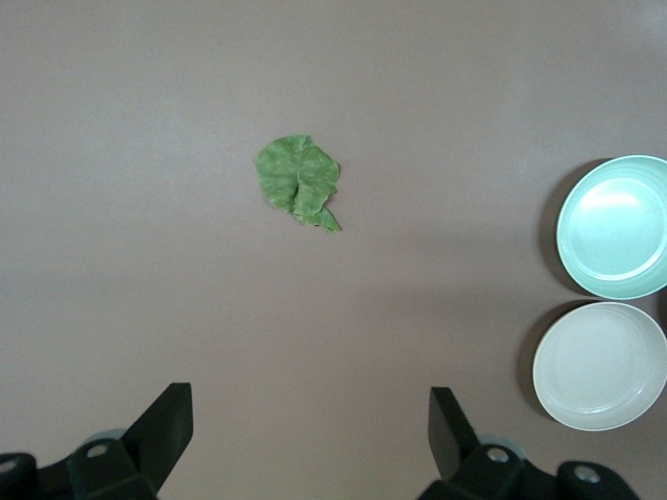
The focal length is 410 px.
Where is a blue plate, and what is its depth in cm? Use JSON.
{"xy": [612, 221], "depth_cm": 56.1}
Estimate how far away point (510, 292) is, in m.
0.583
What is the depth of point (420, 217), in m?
0.567
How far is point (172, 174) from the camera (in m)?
0.557
